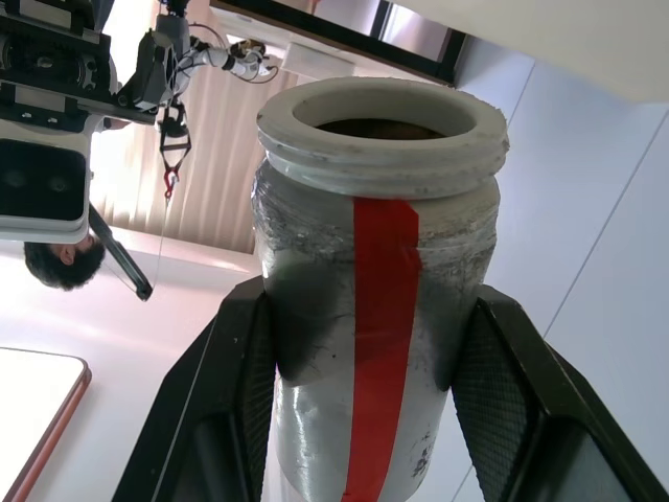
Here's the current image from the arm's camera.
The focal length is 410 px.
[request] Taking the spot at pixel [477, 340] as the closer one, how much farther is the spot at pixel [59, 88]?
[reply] By about 10.4 cm.
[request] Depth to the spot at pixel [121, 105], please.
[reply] Approximately 20.0 cm.
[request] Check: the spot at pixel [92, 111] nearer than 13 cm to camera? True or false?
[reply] False.
